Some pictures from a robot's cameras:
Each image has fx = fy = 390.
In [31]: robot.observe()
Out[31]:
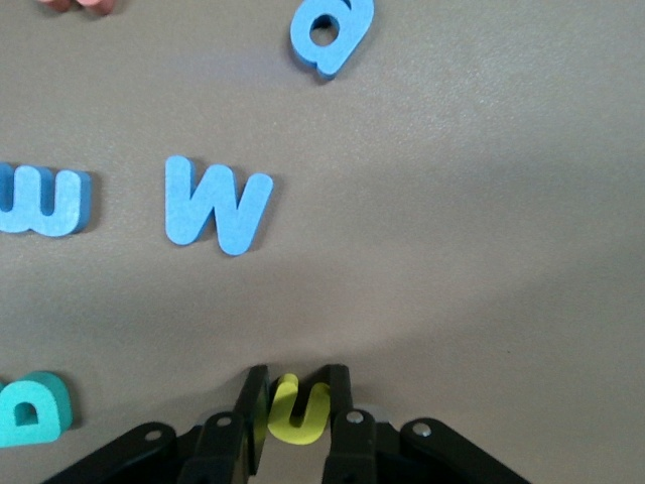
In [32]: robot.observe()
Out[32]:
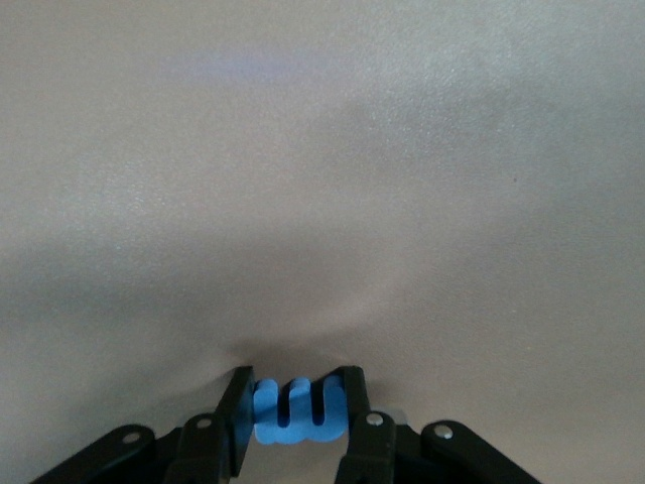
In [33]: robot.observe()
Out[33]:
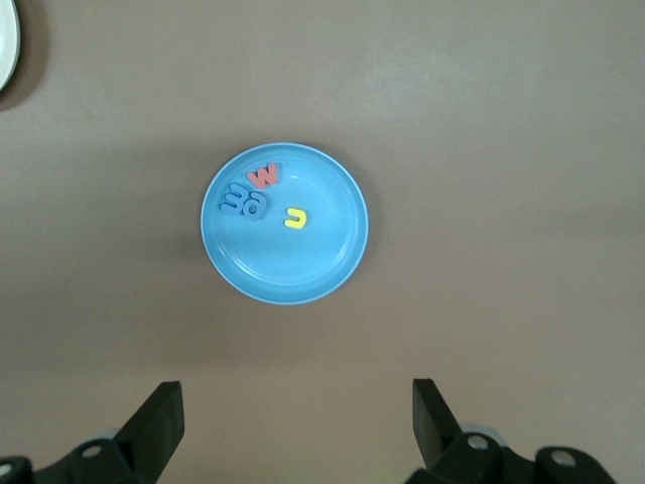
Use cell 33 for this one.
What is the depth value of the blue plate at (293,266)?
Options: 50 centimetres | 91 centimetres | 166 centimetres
50 centimetres
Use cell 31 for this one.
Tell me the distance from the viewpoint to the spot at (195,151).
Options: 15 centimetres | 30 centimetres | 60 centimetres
15 centimetres
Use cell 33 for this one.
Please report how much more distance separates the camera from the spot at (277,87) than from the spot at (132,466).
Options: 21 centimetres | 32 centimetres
32 centimetres
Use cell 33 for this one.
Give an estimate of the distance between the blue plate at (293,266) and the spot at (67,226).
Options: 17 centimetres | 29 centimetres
29 centimetres
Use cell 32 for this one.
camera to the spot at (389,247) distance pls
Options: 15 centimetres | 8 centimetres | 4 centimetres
15 centimetres
